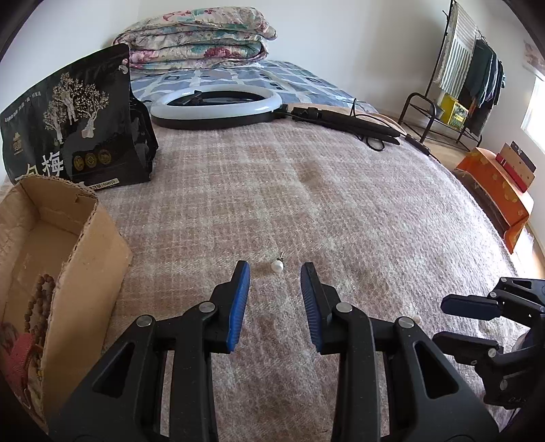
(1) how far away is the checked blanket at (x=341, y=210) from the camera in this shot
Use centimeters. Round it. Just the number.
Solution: 20
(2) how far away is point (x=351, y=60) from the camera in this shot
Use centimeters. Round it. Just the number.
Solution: 124
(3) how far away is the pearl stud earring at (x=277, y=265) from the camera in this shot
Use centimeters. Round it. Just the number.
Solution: 15
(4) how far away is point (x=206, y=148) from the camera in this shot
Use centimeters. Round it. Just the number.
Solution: 24
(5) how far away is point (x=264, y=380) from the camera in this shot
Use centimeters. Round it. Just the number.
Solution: 9
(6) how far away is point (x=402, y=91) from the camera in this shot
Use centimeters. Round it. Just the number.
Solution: 151
